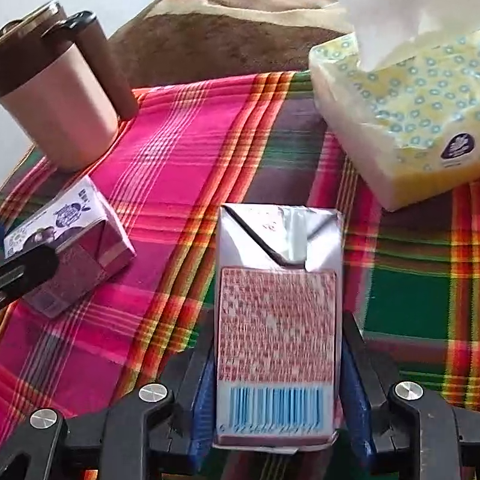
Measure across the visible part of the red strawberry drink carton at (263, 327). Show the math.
Actual span ≈ 3.3 cm
Endpoints: (216, 327), (341, 329)
Span in the image = sqrt((341 - 216)^2 + (329 - 327)^2) = 125 px
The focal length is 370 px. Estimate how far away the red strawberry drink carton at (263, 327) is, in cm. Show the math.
Distance = focal length * actual span / span in the image = 370 * 3.3 / 125 = 9.8 cm
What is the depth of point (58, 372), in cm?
16.8
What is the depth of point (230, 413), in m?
0.090
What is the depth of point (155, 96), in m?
0.304
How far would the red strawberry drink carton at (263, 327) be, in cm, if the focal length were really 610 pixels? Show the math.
Distance = focal length * actual span / span in the image = 610 * 3.3 / 125 = 16.1 cm
